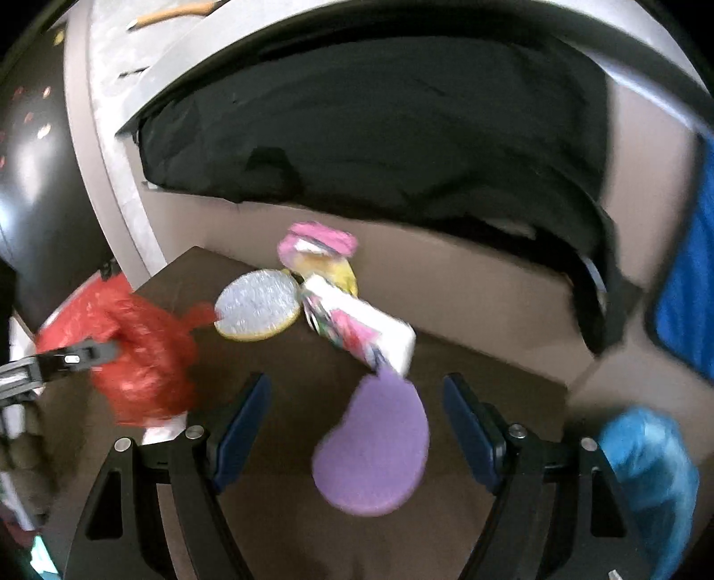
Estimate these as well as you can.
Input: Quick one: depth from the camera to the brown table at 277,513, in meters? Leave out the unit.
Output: 0.148
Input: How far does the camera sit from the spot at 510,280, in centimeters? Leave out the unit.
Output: 18.8
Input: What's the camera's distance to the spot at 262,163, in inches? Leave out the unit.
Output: 8.8
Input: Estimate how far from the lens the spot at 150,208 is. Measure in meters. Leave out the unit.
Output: 0.522
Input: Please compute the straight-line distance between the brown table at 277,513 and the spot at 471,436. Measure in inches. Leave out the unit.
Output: 6.3
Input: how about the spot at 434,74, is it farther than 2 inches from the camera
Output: Yep
